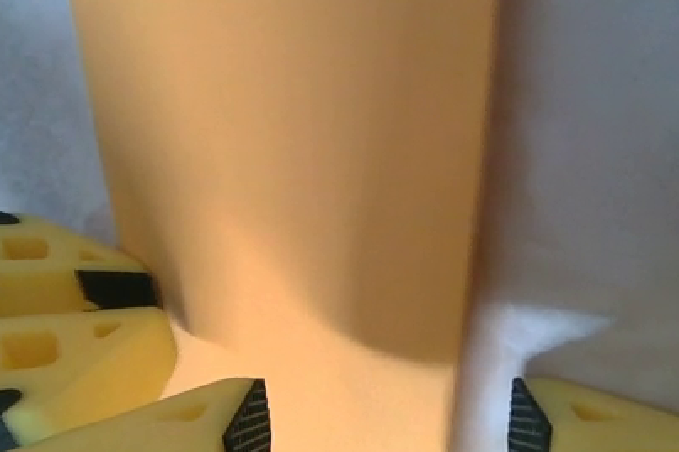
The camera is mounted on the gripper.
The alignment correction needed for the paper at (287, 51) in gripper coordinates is 2 centimetres to the left and 4 centimetres up.
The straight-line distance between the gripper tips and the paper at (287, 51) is 5 centimetres.
